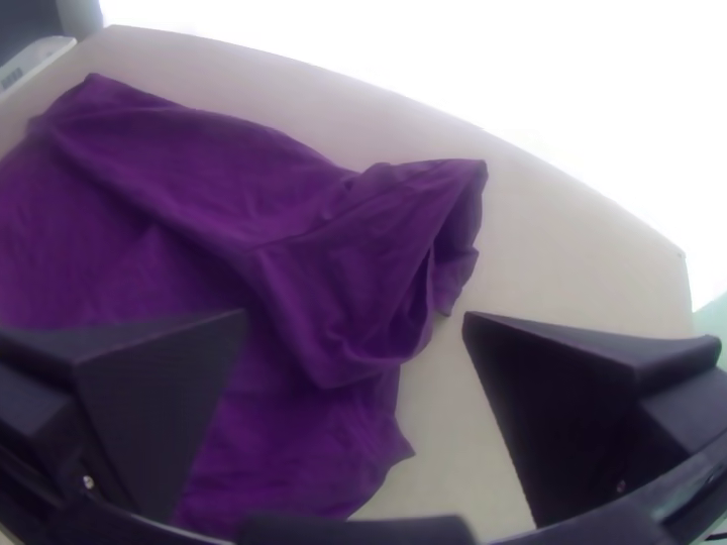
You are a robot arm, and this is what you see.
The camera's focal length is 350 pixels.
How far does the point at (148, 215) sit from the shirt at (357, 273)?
18.6 cm

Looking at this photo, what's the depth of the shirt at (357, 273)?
21.9 cm

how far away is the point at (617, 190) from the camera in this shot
46.1 cm

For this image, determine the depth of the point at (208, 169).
28.2 cm

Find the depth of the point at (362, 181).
24.9 cm

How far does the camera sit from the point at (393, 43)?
45.9 cm

